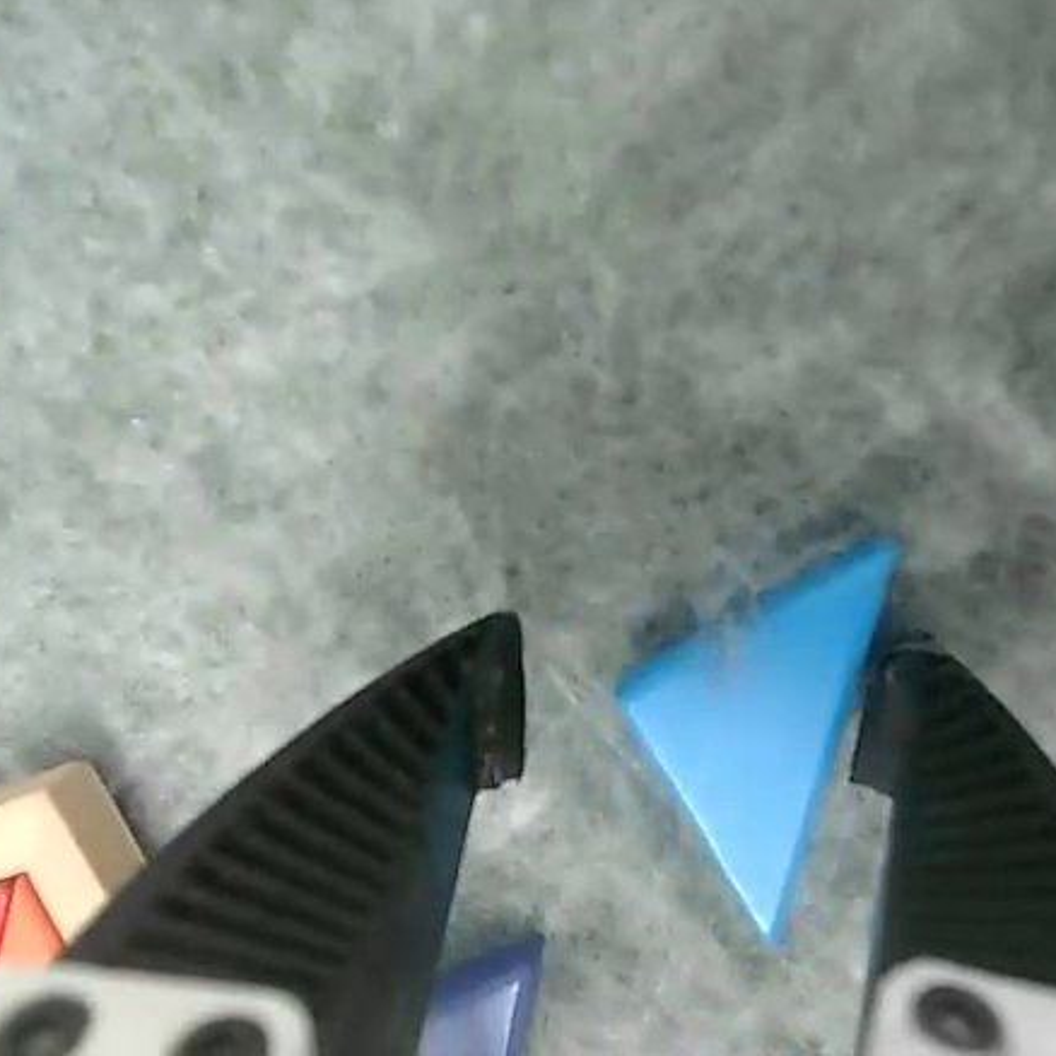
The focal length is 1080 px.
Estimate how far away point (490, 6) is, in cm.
11.2
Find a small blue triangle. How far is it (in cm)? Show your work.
Location: (758, 717)
Edges: (622, 676), (838, 743)
Span in pixels = sqrt((838 - 622)^2 + (743 - 676)^2) = 226 px
Actual span: about 2.5 cm
Depth = focal length * actual span / span in pixels = 1080 * 2.5 / 226 = 11.9 cm
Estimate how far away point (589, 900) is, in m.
0.136
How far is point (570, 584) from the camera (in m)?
0.126
